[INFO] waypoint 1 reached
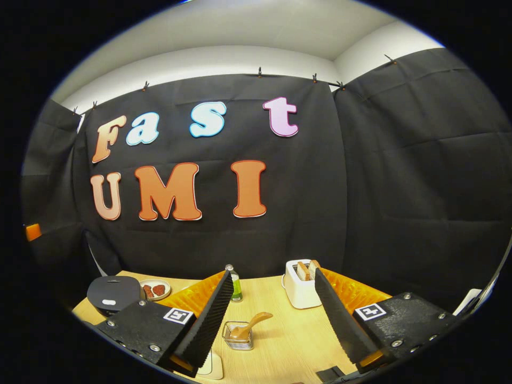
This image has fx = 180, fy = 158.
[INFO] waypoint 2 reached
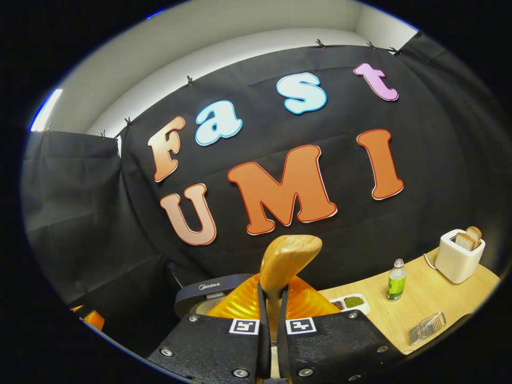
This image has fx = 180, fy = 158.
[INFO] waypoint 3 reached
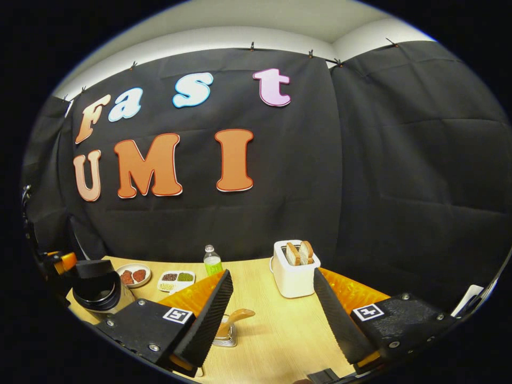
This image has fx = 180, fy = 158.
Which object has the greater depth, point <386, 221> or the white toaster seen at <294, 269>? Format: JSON {"result": "point <386, 221>"}
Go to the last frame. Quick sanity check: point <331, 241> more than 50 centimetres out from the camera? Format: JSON {"result": true}
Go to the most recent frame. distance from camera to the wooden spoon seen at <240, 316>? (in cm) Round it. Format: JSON {"result_cm": 27}
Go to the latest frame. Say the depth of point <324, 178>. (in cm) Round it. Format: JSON {"result_cm": 79}
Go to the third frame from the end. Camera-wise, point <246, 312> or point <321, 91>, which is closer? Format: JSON {"result": "point <246, 312>"}
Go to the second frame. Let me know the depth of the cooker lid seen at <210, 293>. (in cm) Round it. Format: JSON {"result_cm": 21}
